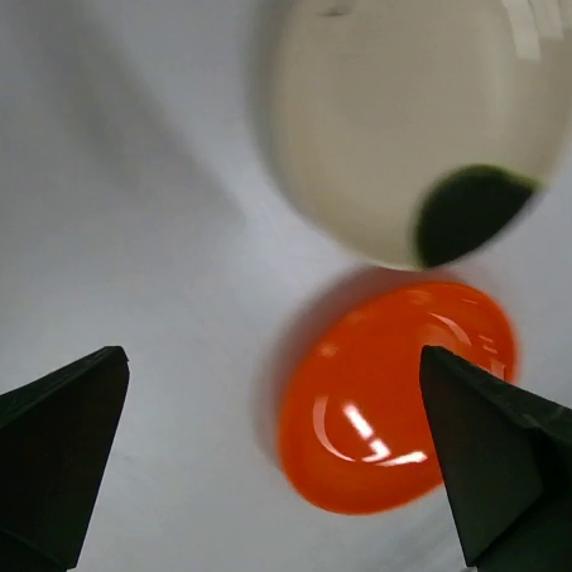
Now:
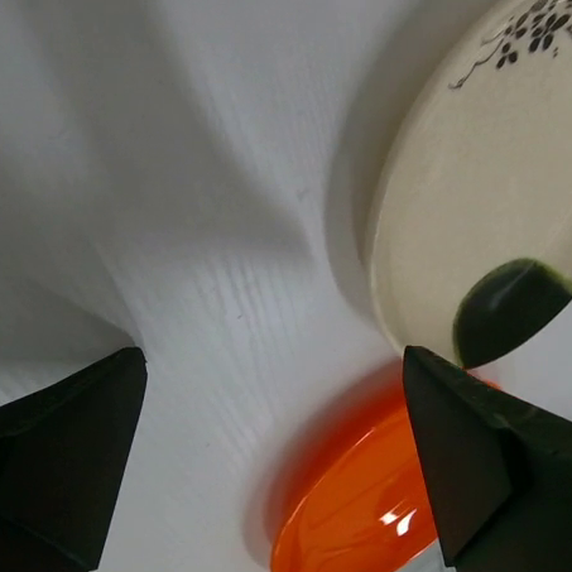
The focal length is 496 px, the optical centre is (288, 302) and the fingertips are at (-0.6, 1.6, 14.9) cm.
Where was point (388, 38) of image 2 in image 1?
out of view
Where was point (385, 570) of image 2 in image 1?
[399, 496]
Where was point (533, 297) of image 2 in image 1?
[487, 198]
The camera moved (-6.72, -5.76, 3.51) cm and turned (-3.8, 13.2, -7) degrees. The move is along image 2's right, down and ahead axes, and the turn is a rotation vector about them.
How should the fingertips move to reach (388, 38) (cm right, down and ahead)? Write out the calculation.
Same point in image 1: out of view, so can't triangulate
Depth ≈ 13.6 cm
Right of the camera = (x - centre x) * depth / focal length = (388 - 288) * 13.6 / 496 = 2.7 cm
Down from the camera = (y - centre y) * depth / focal length = (38 - 302) * 13.6 / 496 = -7.2 cm
From the fingertips = (right, down, depth) - fingertips = (2.7, -7.2, 13.6) - (-0.6, 1.6, 14.9) = (3.3, -8.8, -1.3) cm
Between the fingers? no
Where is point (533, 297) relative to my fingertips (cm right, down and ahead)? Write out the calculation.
Same point in image 1: (487, 198)
Lens distortion: small
Corrected for the turn = (487, 198) rotated by (3.8, -13.2, 7) degrees = (378, 188)
Disparity in x = 378 - 533 = -155 px
Pixels from centre = 378 - 288 = 90 px
Depth = (focal length * move right - pixels from centre * move ahead) / disparity = (496 * (-6.72) - 90 * 3.51) / (-155) = (-3333.12 - 315.9) / (-155) = -3649.02 / (-155) = 23.5 cm
Right of the camera = (x - centre x) * depth / focal length = (533 - 288) * 23.5 / 496 = 11.6 cm
Down from the camera = (y - centre y) * depth / focal length = (297 - 302) * 23.5 / 496 = -0.2 cm
From the fingertips = (right, down, depth) - fingertips = (11.6, -0.2, 23.5) - (-0.6, 1.6, 14.9) = (12.2, -1.8, 8.6) cm
Between the fingers? no
